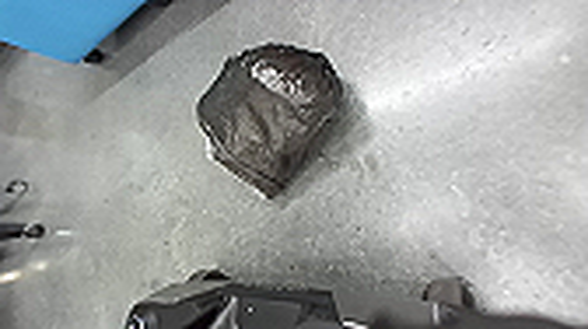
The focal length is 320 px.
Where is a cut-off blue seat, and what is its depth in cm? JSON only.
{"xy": [64, 26], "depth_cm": 109.6}
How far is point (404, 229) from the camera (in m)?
0.669
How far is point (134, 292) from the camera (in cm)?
109.2
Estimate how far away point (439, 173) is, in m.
0.650
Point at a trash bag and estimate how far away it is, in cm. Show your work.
Pixel: (271, 124)
Opposite edges: (227, 165), (307, 50)
Apparent size = √((307 − 227)² + (165 − 50)²) = 140 px
Physical size ≈ 30.8 cm
Distance = focal length × physical size / apparent size = 320 × 30.8 / 140 = 70.4 cm
